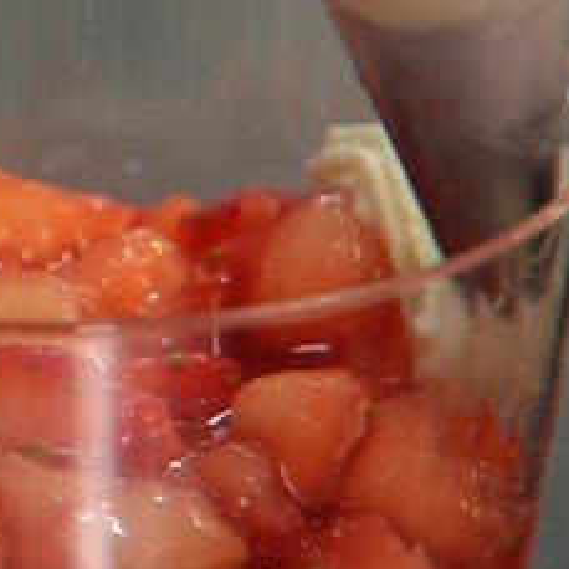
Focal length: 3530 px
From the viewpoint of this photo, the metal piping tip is 0.247 m away.
